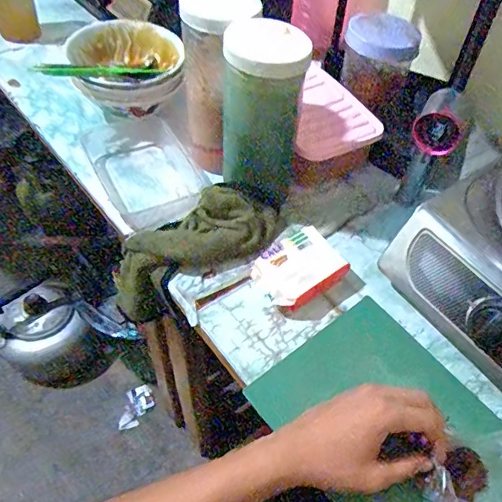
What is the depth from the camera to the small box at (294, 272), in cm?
52.9
